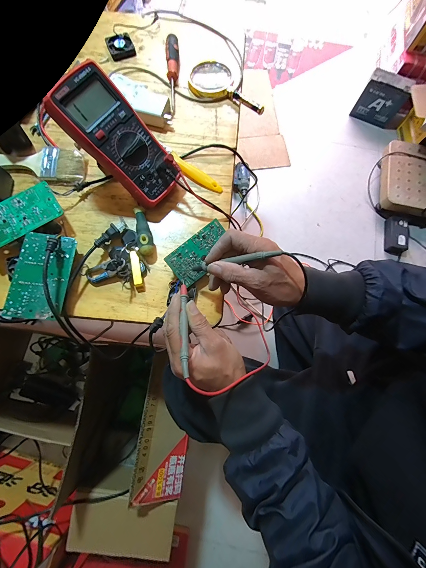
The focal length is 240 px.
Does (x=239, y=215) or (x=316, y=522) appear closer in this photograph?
(x=316, y=522)

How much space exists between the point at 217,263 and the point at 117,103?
262mm

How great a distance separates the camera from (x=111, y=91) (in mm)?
329

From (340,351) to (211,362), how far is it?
1.104ft

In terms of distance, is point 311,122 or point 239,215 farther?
point 311,122

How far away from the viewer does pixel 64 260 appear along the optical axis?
357 millimetres

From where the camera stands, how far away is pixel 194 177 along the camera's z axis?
1.392ft

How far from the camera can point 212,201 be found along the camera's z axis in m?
0.420

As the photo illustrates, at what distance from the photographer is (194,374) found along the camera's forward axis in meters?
0.291

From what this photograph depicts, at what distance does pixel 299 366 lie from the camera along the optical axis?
0.721 meters

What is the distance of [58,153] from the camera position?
1.343ft

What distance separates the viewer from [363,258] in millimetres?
981

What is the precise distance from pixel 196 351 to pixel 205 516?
2.694 feet

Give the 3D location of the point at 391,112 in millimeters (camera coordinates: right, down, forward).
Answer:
(793, -764, 1074)

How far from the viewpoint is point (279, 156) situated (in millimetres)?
1095

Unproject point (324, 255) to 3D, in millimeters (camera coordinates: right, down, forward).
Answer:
(456, -115, 986)

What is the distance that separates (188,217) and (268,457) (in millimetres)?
355

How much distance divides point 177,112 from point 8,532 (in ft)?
3.069

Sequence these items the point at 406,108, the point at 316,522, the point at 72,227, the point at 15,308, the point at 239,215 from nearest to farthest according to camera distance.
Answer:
1. the point at 316,522
2. the point at 15,308
3. the point at 72,227
4. the point at 239,215
5. the point at 406,108

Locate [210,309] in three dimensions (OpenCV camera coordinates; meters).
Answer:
(-0.004, 0.039, 0.372)

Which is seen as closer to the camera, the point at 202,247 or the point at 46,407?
the point at 202,247

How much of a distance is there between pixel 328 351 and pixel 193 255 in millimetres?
360

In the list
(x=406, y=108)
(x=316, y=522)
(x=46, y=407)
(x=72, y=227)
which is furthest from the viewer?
(x=406, y=108)
